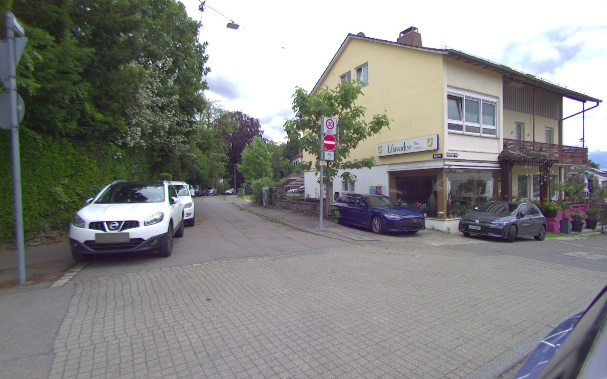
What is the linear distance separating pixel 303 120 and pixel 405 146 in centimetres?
494

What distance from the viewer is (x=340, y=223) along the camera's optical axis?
14.1 metres

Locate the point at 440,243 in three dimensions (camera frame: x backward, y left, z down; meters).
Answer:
(-9.58, -4.30, 1.70)

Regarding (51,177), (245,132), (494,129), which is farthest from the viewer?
(245,132)

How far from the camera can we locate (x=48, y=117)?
23.5 ft

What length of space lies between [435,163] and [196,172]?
3904cm

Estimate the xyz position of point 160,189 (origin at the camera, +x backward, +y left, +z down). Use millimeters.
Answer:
(-8176, 3629, 88)

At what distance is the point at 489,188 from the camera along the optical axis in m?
15.2

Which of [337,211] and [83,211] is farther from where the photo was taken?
[337,211]

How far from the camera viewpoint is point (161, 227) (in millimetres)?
6231

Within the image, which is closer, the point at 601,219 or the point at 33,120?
the point at 33,120

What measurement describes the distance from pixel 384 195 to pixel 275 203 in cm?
907

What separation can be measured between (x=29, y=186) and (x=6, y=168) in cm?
61

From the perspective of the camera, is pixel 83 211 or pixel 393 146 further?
pixel 393 146

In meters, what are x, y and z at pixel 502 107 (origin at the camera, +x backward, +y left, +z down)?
(-17.67, -11.44, -4.24)

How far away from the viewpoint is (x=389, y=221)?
1114cm

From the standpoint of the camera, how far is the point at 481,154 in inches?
552

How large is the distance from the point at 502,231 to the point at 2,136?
14.4m

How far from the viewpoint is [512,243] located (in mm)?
10328

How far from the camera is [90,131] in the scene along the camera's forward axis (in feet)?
29.3

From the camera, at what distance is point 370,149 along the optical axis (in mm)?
16640

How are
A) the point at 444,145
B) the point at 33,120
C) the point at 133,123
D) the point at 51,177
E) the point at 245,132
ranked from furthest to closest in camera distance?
the point at 245,132 → the point at 444,145 → the point at 133,123 → the point at 51,177 → the point at 33,120

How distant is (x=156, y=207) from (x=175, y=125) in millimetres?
8901
